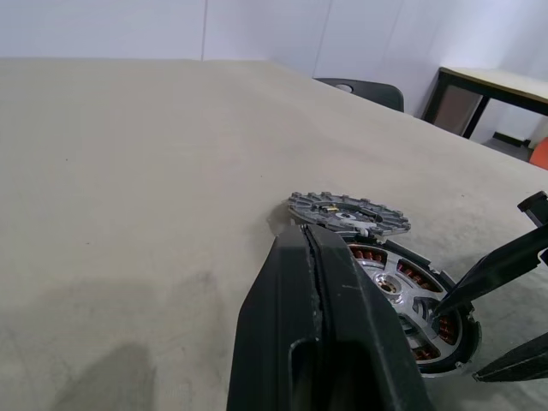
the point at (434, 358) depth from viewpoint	6.1 inches.
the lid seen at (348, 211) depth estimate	9.3 inches.
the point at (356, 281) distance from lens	2.8 inches.
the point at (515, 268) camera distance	6.5 inches.
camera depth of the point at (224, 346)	6.1 inches.
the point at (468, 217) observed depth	12.5 inches.
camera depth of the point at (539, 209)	7.1 inches.
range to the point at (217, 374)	5.7 inches.
